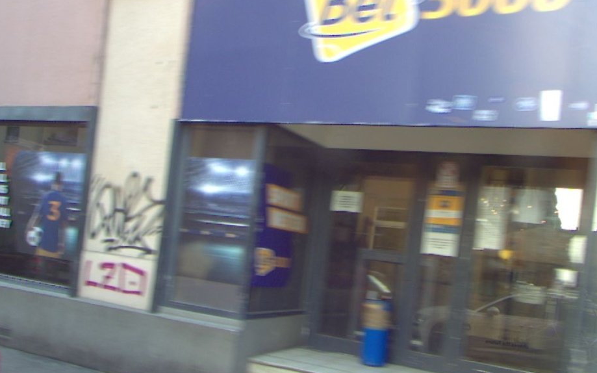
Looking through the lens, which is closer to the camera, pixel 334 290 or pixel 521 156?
pixel 521 156

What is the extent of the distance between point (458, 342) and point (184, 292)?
273 cm

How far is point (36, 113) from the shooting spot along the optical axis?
7119mm

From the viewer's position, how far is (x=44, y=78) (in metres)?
7.11

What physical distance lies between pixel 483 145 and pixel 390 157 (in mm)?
918

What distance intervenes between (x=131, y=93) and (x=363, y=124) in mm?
2583

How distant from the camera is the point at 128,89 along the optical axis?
21.8 feet

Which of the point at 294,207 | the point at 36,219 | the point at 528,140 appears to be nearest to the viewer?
the point at 528,140

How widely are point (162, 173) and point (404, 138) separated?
2466 mm

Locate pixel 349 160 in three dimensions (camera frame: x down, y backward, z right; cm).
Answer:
(-26, -691, 53)

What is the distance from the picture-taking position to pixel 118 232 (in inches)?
255

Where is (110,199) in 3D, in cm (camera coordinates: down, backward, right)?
(13, -661, -196)

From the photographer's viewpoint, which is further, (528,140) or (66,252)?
(66,252)

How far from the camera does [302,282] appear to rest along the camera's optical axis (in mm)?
6867

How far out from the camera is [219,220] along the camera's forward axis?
19.5ft

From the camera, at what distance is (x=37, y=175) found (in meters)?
7.11

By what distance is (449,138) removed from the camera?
6488 millimetres

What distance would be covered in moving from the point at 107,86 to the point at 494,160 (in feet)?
13.1

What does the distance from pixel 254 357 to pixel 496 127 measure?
9.46 ft

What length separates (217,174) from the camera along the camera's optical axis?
6078mm

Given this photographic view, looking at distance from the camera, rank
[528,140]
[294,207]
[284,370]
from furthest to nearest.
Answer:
[294,207] > [528,140] > [284,370]

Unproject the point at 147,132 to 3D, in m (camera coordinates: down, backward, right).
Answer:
(-0.51, -6.46, -1.52)

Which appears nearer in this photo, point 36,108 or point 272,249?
point 272,249
